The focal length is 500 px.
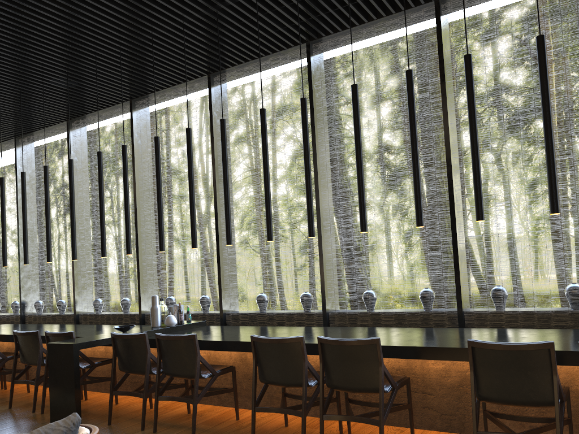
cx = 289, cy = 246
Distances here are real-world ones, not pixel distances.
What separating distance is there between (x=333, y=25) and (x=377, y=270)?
2799 mm

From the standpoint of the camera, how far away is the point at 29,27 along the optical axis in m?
5.16

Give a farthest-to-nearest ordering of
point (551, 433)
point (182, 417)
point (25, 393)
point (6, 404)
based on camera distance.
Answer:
point (25, 393), point (6, 404), point (182, 417), point (551, 433)

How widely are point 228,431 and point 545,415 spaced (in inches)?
94.2

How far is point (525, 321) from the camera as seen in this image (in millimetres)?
4680

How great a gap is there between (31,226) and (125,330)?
15.8 ft

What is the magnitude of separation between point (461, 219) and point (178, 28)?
11.9 feet

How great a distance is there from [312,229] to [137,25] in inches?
114

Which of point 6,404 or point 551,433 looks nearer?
point 551,433

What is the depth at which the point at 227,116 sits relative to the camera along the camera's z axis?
684 cm

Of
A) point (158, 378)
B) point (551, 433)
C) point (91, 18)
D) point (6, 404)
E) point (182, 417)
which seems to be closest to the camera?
point (551, 433)

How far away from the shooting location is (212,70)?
652 cm

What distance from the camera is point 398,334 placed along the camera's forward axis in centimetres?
426

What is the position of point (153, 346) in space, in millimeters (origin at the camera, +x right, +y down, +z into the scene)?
(-1344, 984, 4946)

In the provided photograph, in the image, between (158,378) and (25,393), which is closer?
(158,378)

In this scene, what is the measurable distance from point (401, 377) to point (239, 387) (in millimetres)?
1802

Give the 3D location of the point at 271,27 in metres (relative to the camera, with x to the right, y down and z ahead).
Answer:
(-0.20, -2.40, 5.48)

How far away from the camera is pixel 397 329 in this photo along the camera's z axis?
460 cm

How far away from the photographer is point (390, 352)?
3684 mm

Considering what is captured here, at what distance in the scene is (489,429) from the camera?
3.64 meters

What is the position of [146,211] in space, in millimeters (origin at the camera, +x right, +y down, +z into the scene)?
(-2127, -522, 7458)

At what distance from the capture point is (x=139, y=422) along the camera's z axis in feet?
14.9

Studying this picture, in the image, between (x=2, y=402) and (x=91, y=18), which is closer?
(x=91, y=18)
